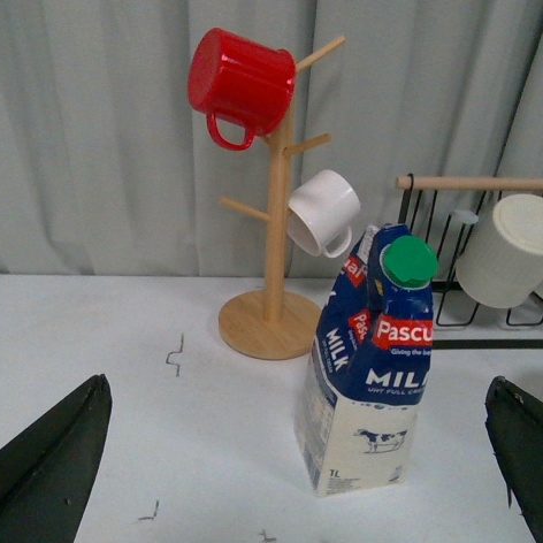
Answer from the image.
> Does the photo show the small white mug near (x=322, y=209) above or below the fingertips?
Above.
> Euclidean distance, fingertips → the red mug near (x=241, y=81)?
Roughly 32.4 centimetres.
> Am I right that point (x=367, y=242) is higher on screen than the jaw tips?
Yes.
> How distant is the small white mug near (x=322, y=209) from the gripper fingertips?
Roughly 39.2 centimetres.
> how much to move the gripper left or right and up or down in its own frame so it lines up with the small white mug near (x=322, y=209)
Right by 6.8 centimetres, down by 10.3 centimetres.
